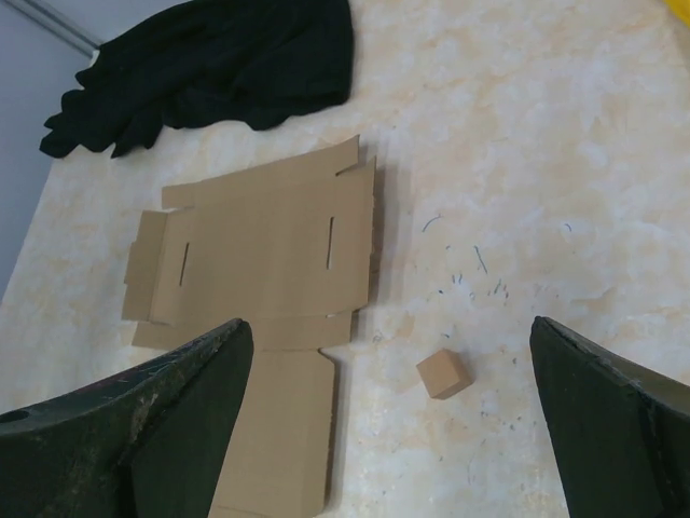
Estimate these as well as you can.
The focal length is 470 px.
What distance lies between the thin cardboard seen at 256,254 and the tips of the gripper?
13.5 inches.
sideways offset the block vs gripper
Right 1.3 inches.
How far back from the lens is the block?
12.2 inches.
